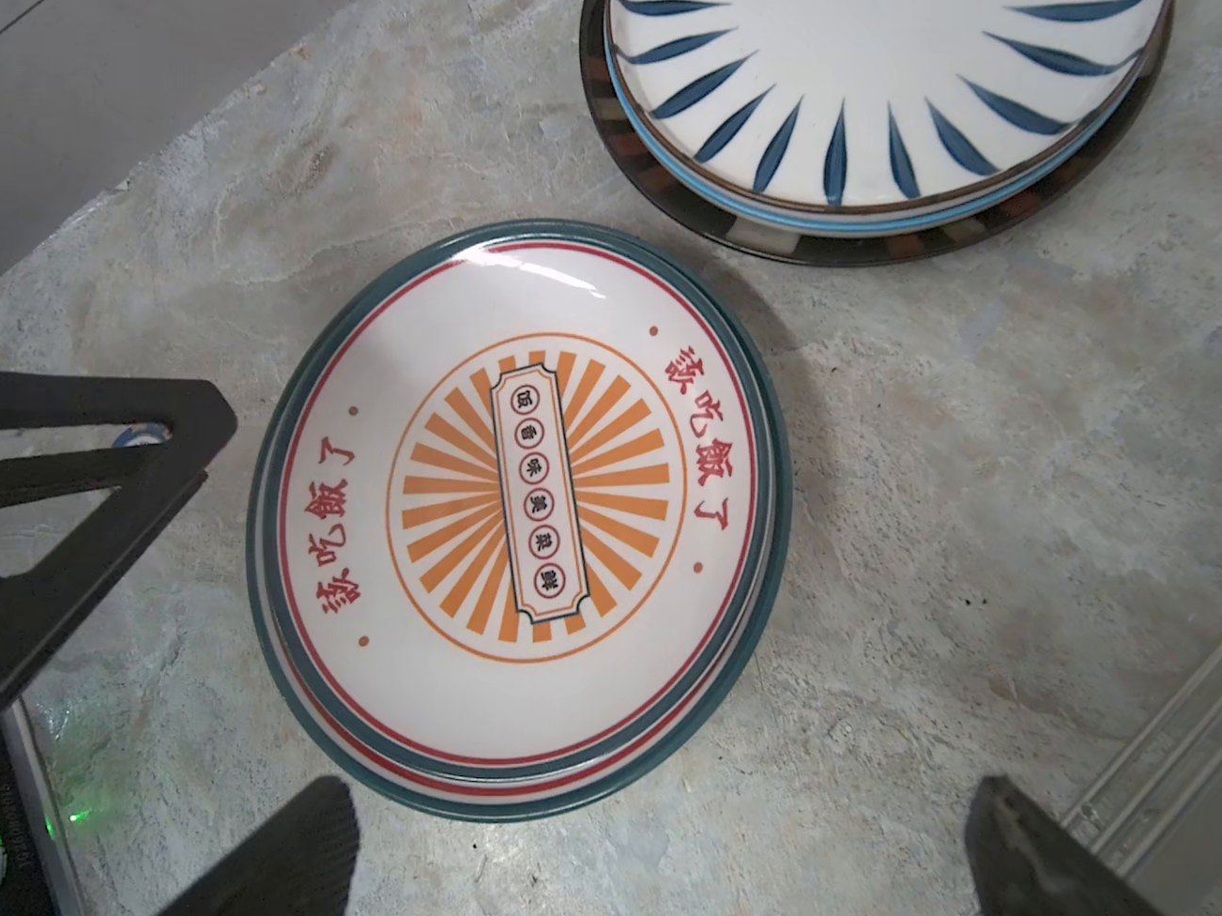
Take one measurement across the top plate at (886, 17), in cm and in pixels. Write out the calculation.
True size ≈ 19.4 cm
Edge pixels: (609, 33), (1152, 33)
Apparent size = 1152 - 609 = 543 px
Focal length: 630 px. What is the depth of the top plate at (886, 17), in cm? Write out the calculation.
Depth = focal length × true size / apparent size = 630 × 19.4 / 543 = 22.5 cm
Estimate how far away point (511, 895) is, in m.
0.217
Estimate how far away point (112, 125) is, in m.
0.372
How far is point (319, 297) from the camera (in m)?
0.299
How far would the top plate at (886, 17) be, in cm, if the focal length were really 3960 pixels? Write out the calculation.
Depth = focal length × true size / apparent size = 3960 × 19.4 / 543 = 141.5 cm
